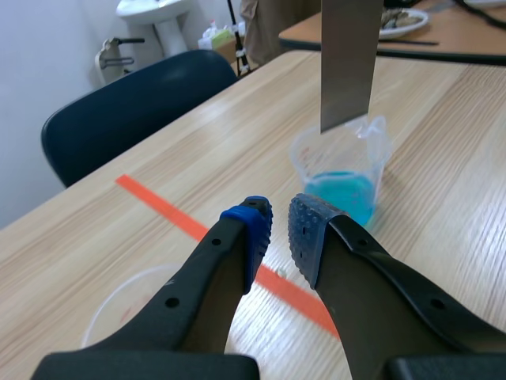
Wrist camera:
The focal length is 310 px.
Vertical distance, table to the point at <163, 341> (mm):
213
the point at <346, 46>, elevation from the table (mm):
191
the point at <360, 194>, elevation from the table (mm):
51
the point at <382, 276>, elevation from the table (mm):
202
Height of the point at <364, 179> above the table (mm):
65
